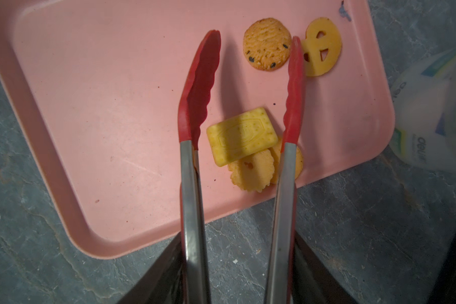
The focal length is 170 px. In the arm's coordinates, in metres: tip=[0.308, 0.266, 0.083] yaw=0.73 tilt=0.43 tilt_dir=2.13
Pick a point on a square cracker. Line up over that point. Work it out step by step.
Square cracker: at (241, 136)
Spot straight below the gripper: (234, 204)
Error right in the picture ≈ 0.005 m
Error up in the picture ≈ 0.057 m
Picture right, in the arm's axes = (cos(yaw), sin(yaw)) = (cos(0.73), sin(0.73)) = (0.745, 0.667)
Picture up, in the arm's axes = (-sin(yaw), cos(yaw)) = (-0.667, 0.745)
Move = error right × picture right + error up × picture up = 0.005 × (0.745, 0.667) + 0.057 × (-0.667, 0.745) = (-0.034, 0.046) m
Goal = tip + move = (0.308, 0.266) + (-0.034, 0.046) = (0.274, 0.312) m
Length of the move = √((-0.034)² + 0.046²) = 0.057 m
Already lined up (within 0.02 m)? 0.057 ≥ 0.02, so no
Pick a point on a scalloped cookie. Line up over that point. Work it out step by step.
Scalloped cookie: at (252, 172)
Spot straight below the gripper: (234, 204)
Error right in the picture ≈ 0.015 m
Error up in the picture ≈ 0.028 m
Picture right, in the arm's axes = (cos(yaw), sin(yaw)) = (cos(0.73), sin(0.73)) = (0.745, 0.667)
Picture up, in the arm's axes = (-sin(yaw), cos(yaw)) = (-0.667, 0.745)
Move = error right × picture right + error up × picture up = 0.015 × (0.745, 0.667) + 0.028 × (-0.667, 0.745) = (-0.008, 0.031) m
Goal = tip + move = (0.308, 0.266) + (-0.008, 0.031) = (0.300, 0.297) m
Length of the move = √((-0.008)² + 0.031²) = 0.032 m
Already lined up (within 0.02 m)? 0.032 ≥ 0.02, so no
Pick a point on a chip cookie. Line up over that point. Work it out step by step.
Chip cookie: at (267, 43)
Spot straight below the gripper: (234, 204)
Error right in the picture ≈ 0.028 m
Error up in the picture ≈ 0.132 m
Picture right, in the arm's axes = (cos(yaw), sin(yaw)) = (cos(0.73), sin(0.73)) = (0.745, 0.667)
Picture up, in the arm's axes = (-sin(yaw), cos(yaw)) = (-0.667, 0.745)
Move = error right × picture right + error up × picture up = 0.028 × (0.745, 0.667) + 0.132 × (-0.667, 0.745) = (-0.067, 0.117) m
Goal = tip + move = (0.308, 0.266) + (-0.067, 0.117) = (0.241, 0.383) m
Length of the move = √((-0.067)² + 0.117²) = 0.135 m
Already lined up (within 0.02 m)? 0.135 ≥ 0.02, so no
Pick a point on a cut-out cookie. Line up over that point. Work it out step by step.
Cut-out cookie: at (323, 47)
Spot straight below the gripper: (234, 204)
Error right in the picture ≈ 0.078 m
Error up in the picture ≈ 0.130 m
Picture right, in the arm's axes = (cos(yaw), sin(yaw)) = (cos(0.73), sin(0.73)) = (0.745, 0.667)
Picture up, in the arm's axes = (-sin(yaw), cos(yaw)) = (-0.667, 0.745)
Move = error right × picture right + error up × picture up = 0.078 × (0.745, 0.667) + 0.130 × (-0.667, 0.745) = (-0.029, 0.149) m
Goal = tip + move = (0.308, 0.266) + (-0.029, 0.149) = (0.279, 0.415) m
Length of the move = √((-0.029)² + 0.149²) = 0.152 m
Already lined up (within 0.02 m)? 0.152 ≥ 0.02, so no
